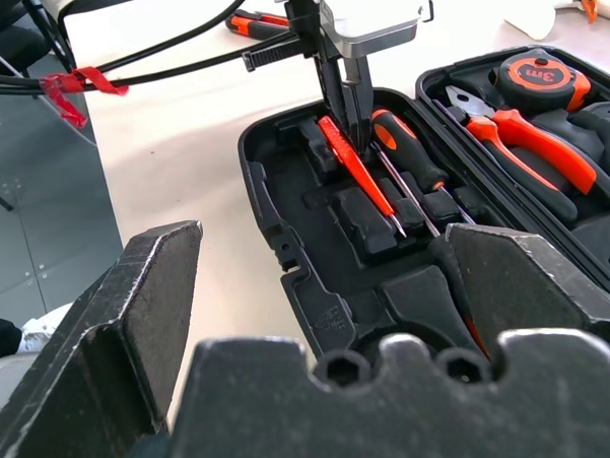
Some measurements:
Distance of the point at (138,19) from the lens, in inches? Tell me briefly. The estimated depth of the point at (138,19) from the camera is 18.2 in.
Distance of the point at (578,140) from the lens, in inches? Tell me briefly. The estimated depth of the point at (578,140) from the camera is 10.4 in.
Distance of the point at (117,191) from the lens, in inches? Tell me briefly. The estimated depth of the point at (117,191) from the camera is 11.7 in.
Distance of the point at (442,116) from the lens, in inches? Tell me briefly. The estimated depth of the point at (442,116) from the camera is 11.2 in.
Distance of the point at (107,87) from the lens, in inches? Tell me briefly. The estimated depth of the point at (107,87) from the camera is 10.7 in.
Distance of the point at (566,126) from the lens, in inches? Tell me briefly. The estimated depth of the point at (566,126) from the camera is 10.8 in.
